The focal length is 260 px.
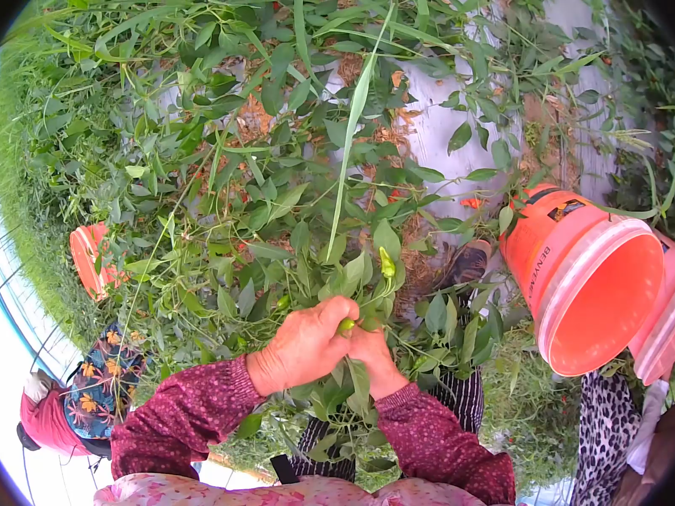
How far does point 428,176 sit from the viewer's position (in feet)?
1.13

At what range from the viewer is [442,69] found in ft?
1.10

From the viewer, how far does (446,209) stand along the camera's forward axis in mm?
543

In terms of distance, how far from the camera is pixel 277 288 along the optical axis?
42.1cm

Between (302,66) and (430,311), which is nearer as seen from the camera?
(430,311)

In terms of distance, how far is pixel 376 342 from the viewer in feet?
1.01

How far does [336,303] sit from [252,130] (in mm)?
498

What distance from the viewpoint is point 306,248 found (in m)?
0.42

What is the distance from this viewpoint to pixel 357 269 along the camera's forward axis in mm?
312

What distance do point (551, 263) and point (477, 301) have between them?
0.670 feet

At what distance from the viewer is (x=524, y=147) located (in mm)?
455

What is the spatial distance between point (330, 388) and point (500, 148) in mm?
487

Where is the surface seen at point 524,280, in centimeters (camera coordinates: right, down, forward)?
(37.3, 5.5, 41.8)

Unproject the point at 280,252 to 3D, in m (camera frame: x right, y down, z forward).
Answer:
(-0.076, 0.000, 0.339)

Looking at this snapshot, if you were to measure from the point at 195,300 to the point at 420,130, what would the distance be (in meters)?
0.51

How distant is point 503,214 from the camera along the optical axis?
15.73 inches

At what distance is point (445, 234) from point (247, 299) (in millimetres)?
454

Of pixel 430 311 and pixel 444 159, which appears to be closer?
pixel 430 311

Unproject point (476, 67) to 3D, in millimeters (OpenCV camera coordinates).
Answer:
(206, -276, 269)

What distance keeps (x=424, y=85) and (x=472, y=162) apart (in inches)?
7.38
